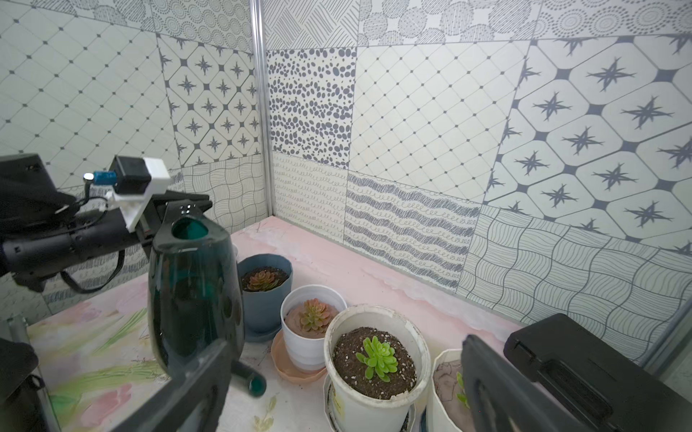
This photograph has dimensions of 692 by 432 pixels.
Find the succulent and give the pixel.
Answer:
[459, 389]

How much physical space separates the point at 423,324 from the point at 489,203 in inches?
13.06

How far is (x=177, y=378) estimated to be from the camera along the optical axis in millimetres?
74

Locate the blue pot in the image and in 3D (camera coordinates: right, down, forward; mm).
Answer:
[266,303], at (-161, 182, 510)

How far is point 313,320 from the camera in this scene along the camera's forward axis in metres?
0.46

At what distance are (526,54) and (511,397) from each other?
651 mm

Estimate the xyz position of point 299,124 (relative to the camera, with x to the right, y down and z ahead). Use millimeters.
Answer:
(-158, -298, 887)

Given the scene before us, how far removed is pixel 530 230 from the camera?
0.59 meters

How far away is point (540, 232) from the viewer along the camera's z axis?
0.58 meters

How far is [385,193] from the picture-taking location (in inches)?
30.49

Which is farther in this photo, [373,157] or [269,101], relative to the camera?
[269,101]

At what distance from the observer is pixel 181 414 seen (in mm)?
68

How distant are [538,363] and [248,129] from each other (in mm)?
1046

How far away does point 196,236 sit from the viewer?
295 mm

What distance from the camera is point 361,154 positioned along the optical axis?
2.566 ft

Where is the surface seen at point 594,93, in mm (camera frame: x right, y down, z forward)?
(486, -212, 464)

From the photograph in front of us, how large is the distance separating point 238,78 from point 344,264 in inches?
27.70

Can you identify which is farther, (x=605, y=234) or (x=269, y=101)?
(x=269, y=101)

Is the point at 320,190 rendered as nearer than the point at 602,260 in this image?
No
